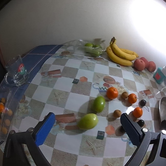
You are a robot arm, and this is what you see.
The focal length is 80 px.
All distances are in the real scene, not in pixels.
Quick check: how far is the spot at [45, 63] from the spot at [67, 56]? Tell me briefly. Looks like 12.3 centimeters.
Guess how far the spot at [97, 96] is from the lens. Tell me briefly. It's roughly 25.8 centimeters from the lens.
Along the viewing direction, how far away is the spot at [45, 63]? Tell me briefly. 35.7 centimeters from the camera.
